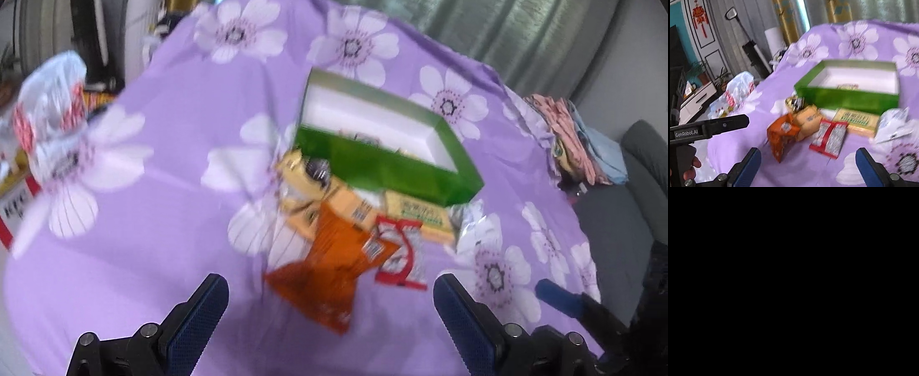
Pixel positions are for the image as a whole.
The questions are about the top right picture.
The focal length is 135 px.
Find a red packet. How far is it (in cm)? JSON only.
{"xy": [829, 138], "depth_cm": 25.3}
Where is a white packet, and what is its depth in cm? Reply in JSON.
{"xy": [892, 125], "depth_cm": 21.4}
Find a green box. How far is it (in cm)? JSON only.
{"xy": [848, 99], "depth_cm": 29.7}
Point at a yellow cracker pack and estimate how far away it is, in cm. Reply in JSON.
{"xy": [859, 121], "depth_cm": 27.3}
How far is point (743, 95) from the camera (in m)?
0.853
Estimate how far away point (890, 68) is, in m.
0.365
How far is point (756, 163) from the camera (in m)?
0.096
